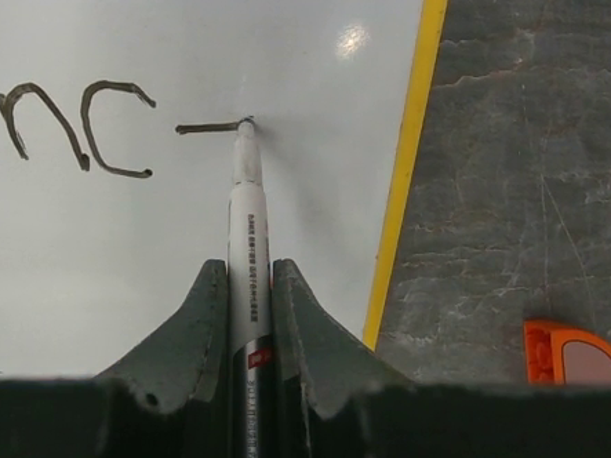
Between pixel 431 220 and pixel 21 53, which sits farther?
pixel 431 220

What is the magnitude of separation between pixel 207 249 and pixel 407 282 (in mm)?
145

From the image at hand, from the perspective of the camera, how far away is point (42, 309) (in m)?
0.251

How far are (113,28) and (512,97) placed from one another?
0.814 feet

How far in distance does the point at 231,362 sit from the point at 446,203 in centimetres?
26.6

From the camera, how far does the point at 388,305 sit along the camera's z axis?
33.2 centimetres

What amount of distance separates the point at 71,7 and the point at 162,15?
0.024 metres

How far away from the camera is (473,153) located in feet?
1.102

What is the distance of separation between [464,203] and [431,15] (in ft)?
0.633

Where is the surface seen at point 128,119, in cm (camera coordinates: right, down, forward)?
(-5.4, -3.3, 17.6)

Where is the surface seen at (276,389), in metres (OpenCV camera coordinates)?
(-0.004, 0.019, 0.072)

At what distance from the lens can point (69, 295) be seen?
245mm

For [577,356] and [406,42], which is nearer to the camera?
[406,42]

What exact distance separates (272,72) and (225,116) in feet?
0.068

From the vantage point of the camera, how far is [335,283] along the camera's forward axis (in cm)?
23.5

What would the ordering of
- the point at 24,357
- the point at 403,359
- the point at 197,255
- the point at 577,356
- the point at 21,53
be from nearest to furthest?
the point at 21,53 < the point at 197,255 < the point at 24,357 < the point at 577,356 < the point at 403,359

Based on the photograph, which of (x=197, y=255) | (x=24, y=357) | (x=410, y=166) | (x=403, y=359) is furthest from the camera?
(x=403, y=359)

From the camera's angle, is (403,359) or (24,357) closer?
(24,357)

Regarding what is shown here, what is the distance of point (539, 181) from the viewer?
339 millimetres

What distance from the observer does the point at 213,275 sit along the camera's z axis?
0.126 m

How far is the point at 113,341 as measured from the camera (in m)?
0.269

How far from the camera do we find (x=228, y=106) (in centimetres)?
17.4

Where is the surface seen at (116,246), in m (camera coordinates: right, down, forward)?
(-0.072, 0.007, 0.221)
